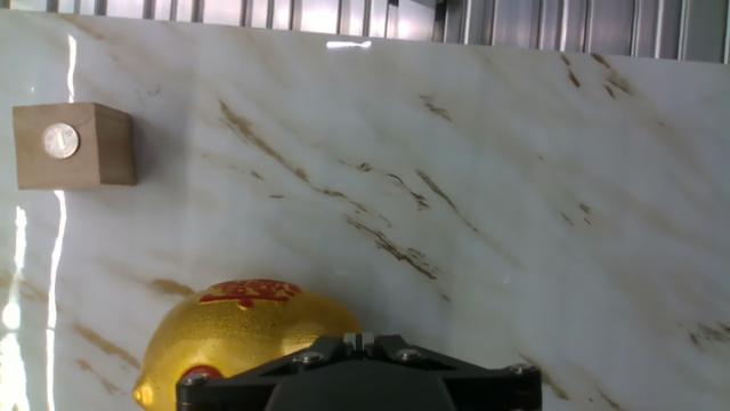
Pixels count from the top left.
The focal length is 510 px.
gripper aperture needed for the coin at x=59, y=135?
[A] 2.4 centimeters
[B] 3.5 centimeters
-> A
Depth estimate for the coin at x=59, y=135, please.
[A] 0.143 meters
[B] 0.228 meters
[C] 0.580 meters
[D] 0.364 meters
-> D
